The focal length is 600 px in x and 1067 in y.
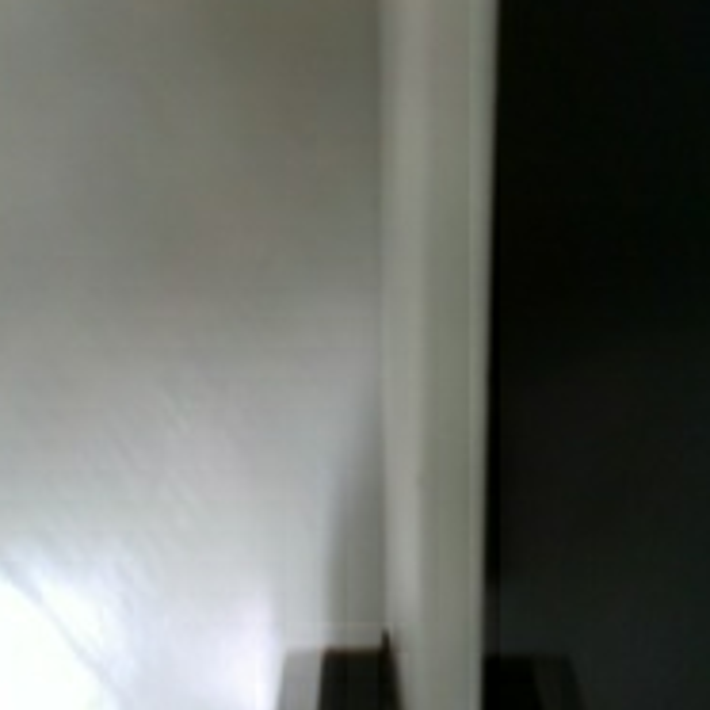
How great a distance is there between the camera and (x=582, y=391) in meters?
0.10

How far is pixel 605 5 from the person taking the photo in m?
0.09

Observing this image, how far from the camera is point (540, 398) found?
101 millimetres

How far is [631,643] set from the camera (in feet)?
0.36

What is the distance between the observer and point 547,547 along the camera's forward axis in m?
0.10
